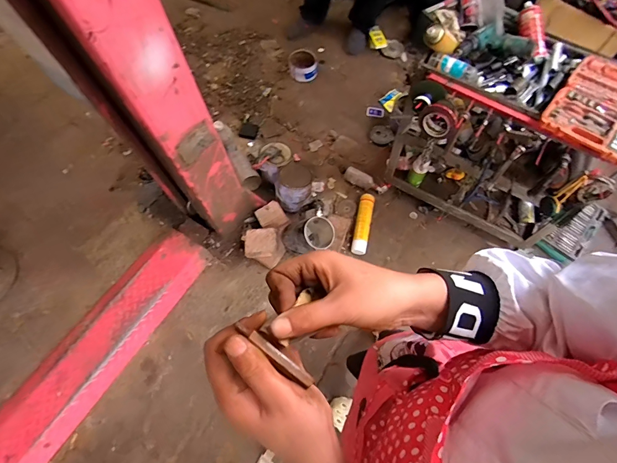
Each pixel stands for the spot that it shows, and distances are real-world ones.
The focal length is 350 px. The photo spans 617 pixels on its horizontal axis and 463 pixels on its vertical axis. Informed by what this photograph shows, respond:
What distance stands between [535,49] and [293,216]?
1118 mm

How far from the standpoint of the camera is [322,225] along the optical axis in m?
1.513

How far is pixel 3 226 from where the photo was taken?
176.5cm

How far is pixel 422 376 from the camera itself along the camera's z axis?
1.652 ft

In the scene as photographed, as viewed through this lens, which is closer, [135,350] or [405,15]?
[135,350]

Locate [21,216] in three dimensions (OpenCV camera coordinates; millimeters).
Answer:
(-1327, -68, 1784)

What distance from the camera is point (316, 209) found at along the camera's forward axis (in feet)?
4.633

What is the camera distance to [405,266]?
5.234 ft

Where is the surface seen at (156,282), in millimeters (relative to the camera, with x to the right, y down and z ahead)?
(-623, 210, 1536)

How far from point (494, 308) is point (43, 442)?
1.651 metres

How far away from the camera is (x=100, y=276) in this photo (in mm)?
1619

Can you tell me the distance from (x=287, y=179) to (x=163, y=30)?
805 mm

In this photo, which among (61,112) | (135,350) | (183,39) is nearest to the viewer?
(135,350)

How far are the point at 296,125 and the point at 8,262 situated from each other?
1425 millimetres

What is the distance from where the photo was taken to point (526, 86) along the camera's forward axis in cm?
99.2

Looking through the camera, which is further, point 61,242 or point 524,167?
point 61,242

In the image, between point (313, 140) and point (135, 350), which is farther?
point (313, 140)

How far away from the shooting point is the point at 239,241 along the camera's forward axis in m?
1.612

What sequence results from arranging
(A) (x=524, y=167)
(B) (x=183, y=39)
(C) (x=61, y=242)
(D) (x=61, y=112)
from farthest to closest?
(B) (x=183, y=39) > (D) (x=61, y=112) > (C) (x=61, y=242) > (A) (x=524, y=167)

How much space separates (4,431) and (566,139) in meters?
2.037

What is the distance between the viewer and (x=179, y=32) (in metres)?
2.127

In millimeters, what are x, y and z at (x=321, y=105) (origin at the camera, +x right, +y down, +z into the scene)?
(80, -686, 1930)

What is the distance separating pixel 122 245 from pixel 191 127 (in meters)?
0.859
